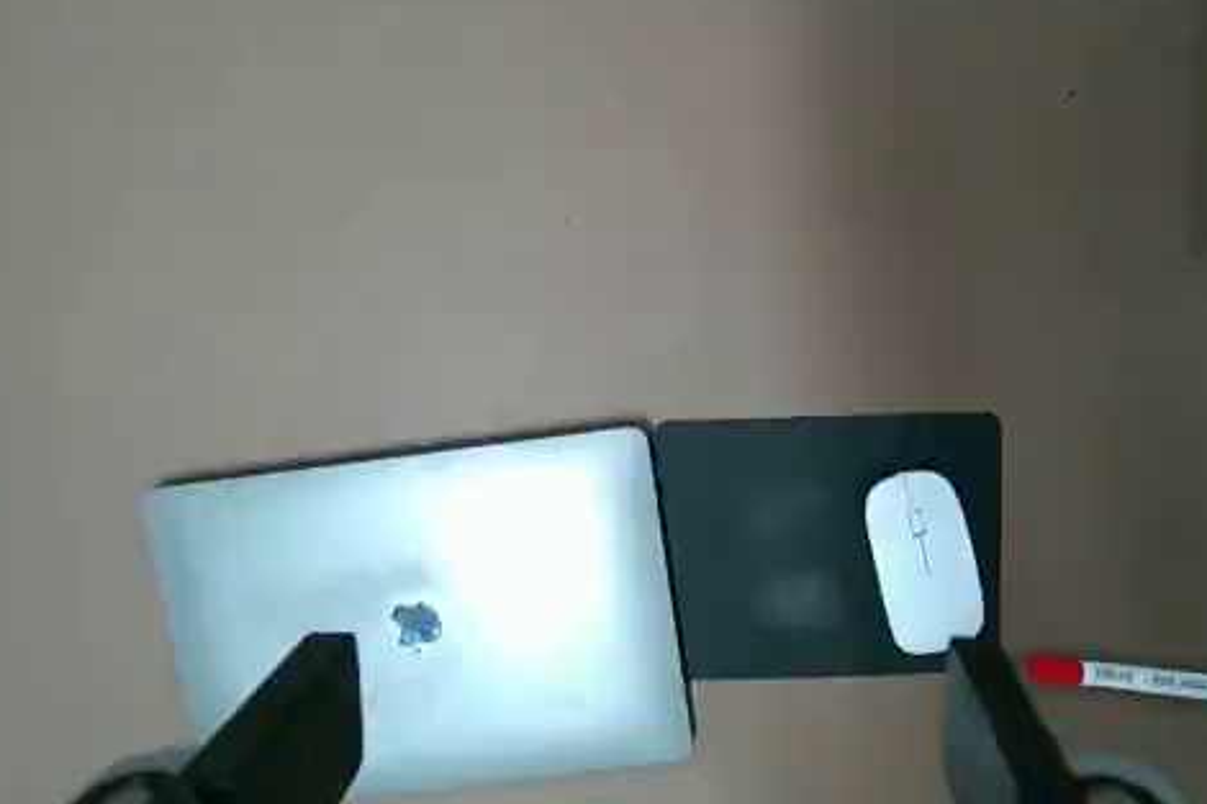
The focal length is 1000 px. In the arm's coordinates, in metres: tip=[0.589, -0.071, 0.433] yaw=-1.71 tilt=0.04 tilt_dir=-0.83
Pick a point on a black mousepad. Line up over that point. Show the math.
Black mousepad: pixel (764, 494)
Where the gripper would land: (694, 340)
Error right in the picture ≈ 0.041 m
Error up in the picture ≈ -0.092 m
Picture right, in the arm's axes = (cos(yaw), sin(yaw)) = (cos(-1.71), sin(-1.71)) = (-0.139, -0.990)
Picture up, in the arm's axes = (-sin(yaw), cos(yaw)) = (0.990, -0.139)
Move = error right × picture right + error up × picture up = 0.041 × (-0.139, -0.990) + (-0.092) × (0.990, -0.139) = (-0.097, -0.028) m
New position = tip + move = (0.589, -0.071) + (-0.097, -0.028) = (0.492, -0.099) m
Length of the move = √((-0.097)² + (-0.028)²) = 0.101 m
Lined up before moving (within 0.02 m)? 0.101 ≥ 0.02, so no
